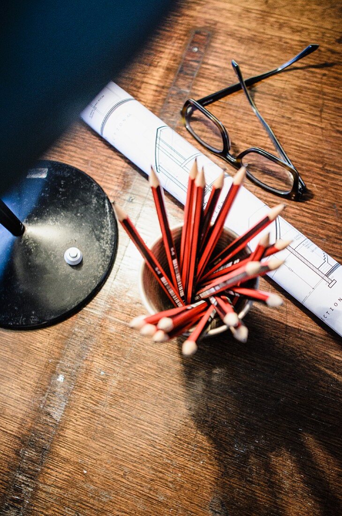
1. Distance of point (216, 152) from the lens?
About 481 mm
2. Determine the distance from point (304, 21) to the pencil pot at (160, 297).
About 383 mm
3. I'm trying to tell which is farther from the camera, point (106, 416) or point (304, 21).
Point (304, 21)
